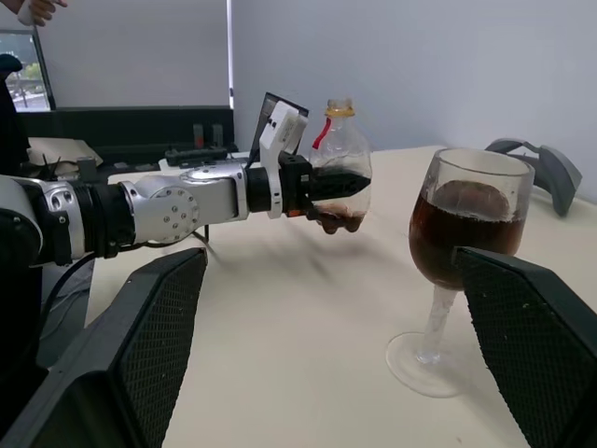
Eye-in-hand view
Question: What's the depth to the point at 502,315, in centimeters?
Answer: 8.2 cm.

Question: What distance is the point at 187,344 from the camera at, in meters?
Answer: 0.088 m.

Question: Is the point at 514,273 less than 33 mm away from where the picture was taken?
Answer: No.

